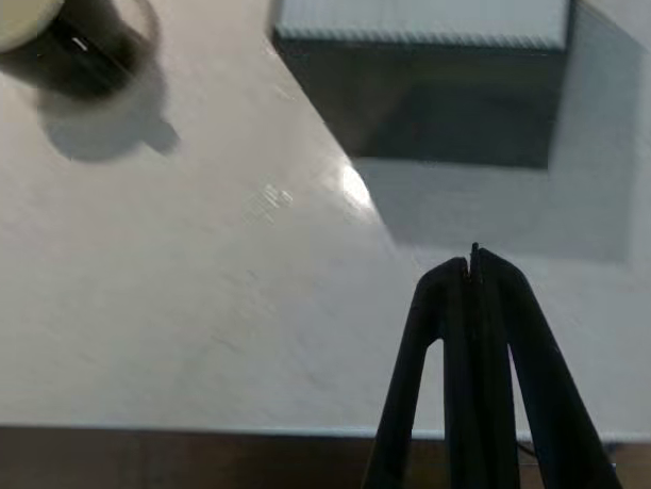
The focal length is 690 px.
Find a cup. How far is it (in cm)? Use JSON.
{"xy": [21, 6], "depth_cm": 39.3}
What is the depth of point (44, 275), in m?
0.47
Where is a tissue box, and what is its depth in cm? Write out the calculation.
Position in the image: (423, 1)
Endpoints: (272, 26), (569, 43)
Span in pixels = sqrt((569 - 272)^2 + (43 - 26)^2) = 297 px
Actual span: about 12.7 cm
Distance = focal length * actual span / span in pixels = 690 * 12.7 / 297 = 29.5 cm
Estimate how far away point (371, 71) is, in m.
0.33
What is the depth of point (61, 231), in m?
0.47
